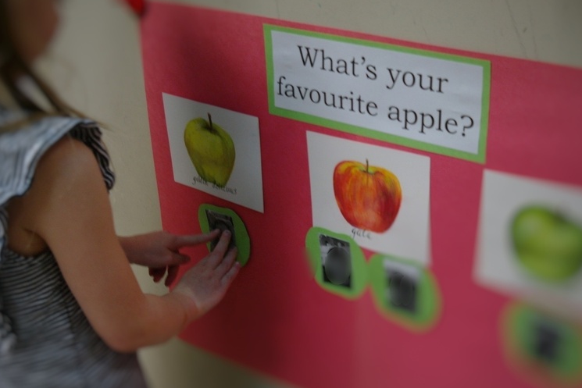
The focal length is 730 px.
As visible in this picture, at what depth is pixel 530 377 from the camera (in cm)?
62

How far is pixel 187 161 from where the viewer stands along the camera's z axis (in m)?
0.79

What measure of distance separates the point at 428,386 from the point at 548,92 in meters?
0.31

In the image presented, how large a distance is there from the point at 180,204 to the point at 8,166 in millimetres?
209

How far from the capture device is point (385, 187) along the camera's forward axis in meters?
0.66

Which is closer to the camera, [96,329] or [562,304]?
[562,304]

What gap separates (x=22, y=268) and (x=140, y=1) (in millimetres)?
294

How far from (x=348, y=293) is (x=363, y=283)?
25 mm

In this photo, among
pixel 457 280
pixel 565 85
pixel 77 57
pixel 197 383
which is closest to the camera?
pixel 565 85

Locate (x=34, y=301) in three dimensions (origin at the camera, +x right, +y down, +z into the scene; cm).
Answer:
(-27, 11, 78)

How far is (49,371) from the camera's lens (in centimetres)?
84

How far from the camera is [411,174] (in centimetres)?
63

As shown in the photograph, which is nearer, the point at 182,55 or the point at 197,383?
the point at 182,55

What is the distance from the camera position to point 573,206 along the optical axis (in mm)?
545

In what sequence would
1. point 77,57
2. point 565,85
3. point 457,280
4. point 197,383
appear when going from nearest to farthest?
point 565,85
point 457,280
point 77,57
point 197,383

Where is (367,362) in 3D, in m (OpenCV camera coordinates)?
(0.08, 0.18, 0.75)

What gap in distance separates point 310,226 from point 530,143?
0.25 metres

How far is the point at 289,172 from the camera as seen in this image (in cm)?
71

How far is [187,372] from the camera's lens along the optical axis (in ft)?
3.23

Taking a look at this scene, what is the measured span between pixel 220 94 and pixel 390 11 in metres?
0.21

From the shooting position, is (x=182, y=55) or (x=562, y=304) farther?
(x=182, y=55)

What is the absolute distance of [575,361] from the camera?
58cm

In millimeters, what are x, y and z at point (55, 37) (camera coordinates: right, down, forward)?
(-238, -158, 742)
